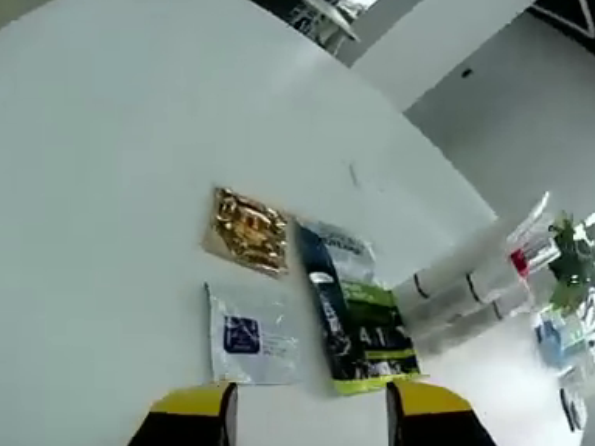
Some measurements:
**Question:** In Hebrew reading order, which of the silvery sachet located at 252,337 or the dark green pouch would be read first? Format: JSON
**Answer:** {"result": "the dark green pouch"}

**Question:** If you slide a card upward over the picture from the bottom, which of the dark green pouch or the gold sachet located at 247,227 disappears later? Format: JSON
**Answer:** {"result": "the gold sachet"}

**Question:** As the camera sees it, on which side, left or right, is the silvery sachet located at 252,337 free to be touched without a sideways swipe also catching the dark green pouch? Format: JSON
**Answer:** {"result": "left"}

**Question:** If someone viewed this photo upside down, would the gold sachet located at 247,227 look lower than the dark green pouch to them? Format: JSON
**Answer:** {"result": "yes"}

